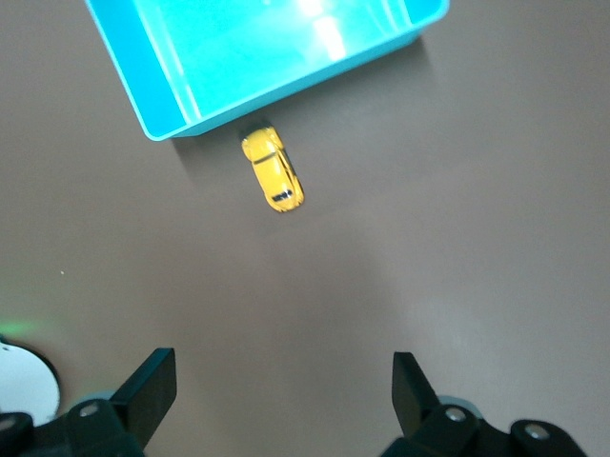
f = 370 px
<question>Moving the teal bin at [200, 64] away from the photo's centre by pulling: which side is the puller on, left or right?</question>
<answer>Left</answer>
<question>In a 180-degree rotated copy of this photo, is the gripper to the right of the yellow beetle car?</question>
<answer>No</answer>
